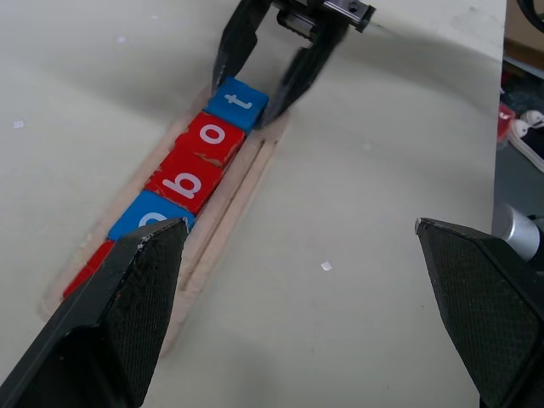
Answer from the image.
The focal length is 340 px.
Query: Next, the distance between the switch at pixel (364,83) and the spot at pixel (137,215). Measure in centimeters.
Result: I don't see any switch in this image.
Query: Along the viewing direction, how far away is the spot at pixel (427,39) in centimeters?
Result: 31.3 centimetres
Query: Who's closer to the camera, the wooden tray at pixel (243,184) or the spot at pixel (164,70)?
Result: the wooden tray at pixel (243,184)
